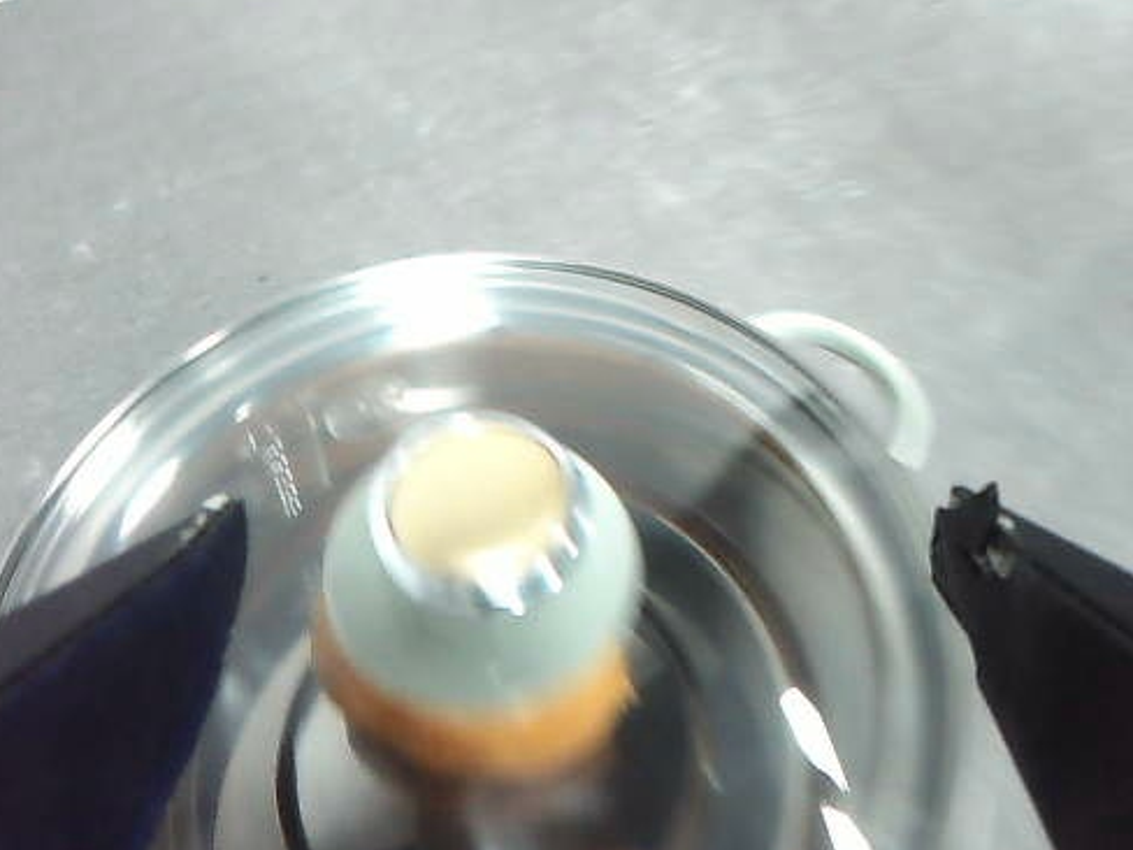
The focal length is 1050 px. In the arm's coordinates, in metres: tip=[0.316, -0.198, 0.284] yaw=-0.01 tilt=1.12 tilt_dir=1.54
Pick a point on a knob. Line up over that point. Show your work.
Knob: at (479, 546)
Going straight down, the gripper lands: below the image
Gap right in the image ≈ -0.020 m
Gap up in the image ≈ 0.041 m
Image right, in the arm's axes = (cos(yaw), sin(yaw)) = (cos(-0.01), sin(-0.01)) = (1.000, -0.010)
Image up, in the arm's axes = (-sin(yaw), cos(yaw)) = (0.010, 1.000)
Move = gap right · image right + gap up · image up = -0.020 · (1.000, -0.010) + 0.041 · (0.010, 1.000) = (-0.020, 0.041) m
Target = tip + move = (0.316, -0.198) + (-0.020, 0.041) = (0.296, -0.157) m
Length of the move = √((-0.020)² + 0.041²) = 0.046 m
Lined up before the move (within 0.02 m)? 0.046 ≥ 0.02, so no
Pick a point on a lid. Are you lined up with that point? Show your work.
Lid: at (765, 523)
Going straight down, the gripper lands: below the image
Gap right in the image ≈ 0.060 m
Gap up in the image ≈ 0.108 m
Image right, in the arm's axes = (cos(yaw), sin(yaw)) = (cos(-0.01), sin(-0.01)) = (1.000, -0.010)
Image up, in the arm's axes = (-sin(yaw), cos(yaw)) = (0.010, 1.000)
Move = gap right · image right + gap up · image up = 0.060 · (1.000, -0.010) + 0.108 · (0.010, 1.000) = (0.061, 0.107) m
Target = tip + move = (0.316, -0.198) + (0.061, 0.107) = (0.377, -0.091) m
Length of the move = √(0.061² + 0.107²) = 0.123 m
Lined up (within 0.02 m)? 0.123 ≥ 0.02, so no
